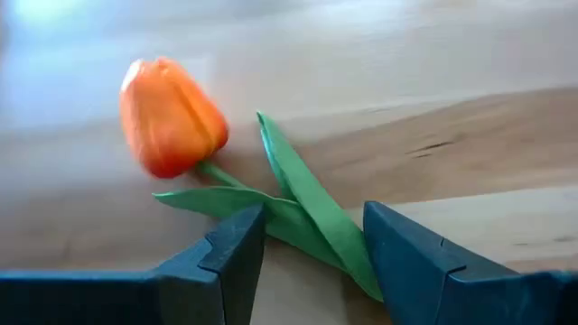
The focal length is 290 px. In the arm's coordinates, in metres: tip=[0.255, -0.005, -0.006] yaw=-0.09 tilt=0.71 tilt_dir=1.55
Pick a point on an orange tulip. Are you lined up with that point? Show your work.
Orange tulip: pixel (170, 115)
Going straight down, the gripper lands at: (318, 216)
Error right in the picture ~ -0.052 m
Error up in the picture ~ 0.033 m
Picture right, in the arm's axes = (cos(yaw), sin(yaw)) = (cos(-0.09), sin(-0.09)) = (0.996, -0.090)
Picture up, in the arm's axes = (-sin(yaw), cos(yaw)) = (0.090, 0.996)
Move = error right * picture right + error up * picture up = -0.052 * (0.996, -0.090) + 0.033 * (0.090, 0.996) = (-0.049, 0.038) m
Target = tip + move = (0.255, -0.005) + (-0.049, 0.038) = (0.206, 0.033) m
Length of the move = sqrt((-0.049)**2 + 0.038**2) = 0.062 m
Lined up (within 0.02 m)? 0.062 >= 0.02, so no
